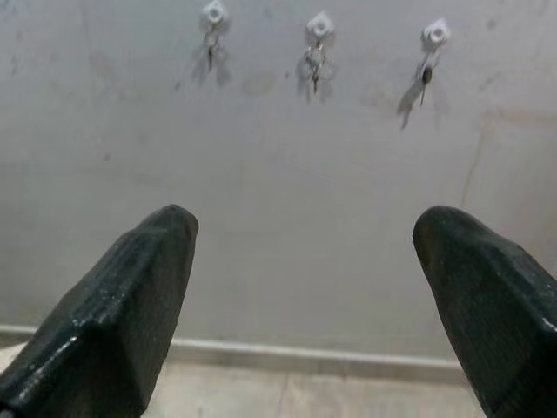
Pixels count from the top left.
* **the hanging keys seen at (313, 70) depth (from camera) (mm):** 753
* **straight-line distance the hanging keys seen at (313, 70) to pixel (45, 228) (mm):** 812
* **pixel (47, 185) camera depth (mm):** 903
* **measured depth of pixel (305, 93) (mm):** 777
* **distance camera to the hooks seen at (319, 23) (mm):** 711
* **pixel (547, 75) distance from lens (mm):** 740
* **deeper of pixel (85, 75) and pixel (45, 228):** pixel (45, 228)
